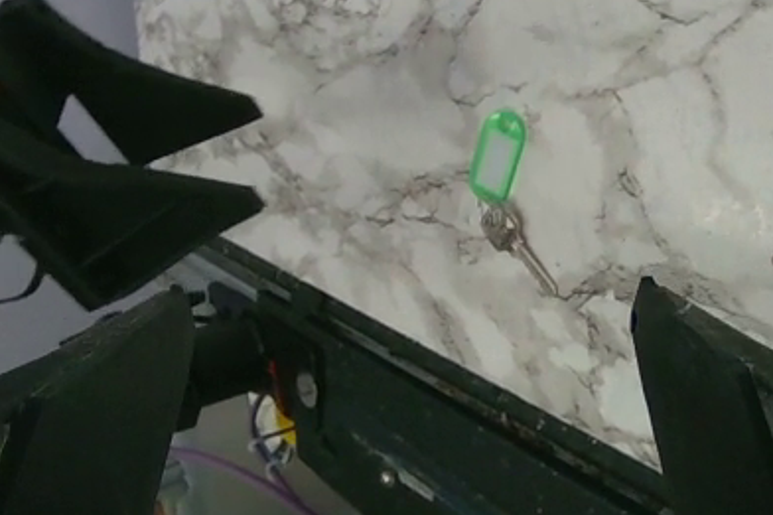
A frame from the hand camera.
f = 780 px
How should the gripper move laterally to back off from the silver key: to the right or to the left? left
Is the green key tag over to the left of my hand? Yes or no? No
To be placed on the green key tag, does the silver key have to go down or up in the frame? up
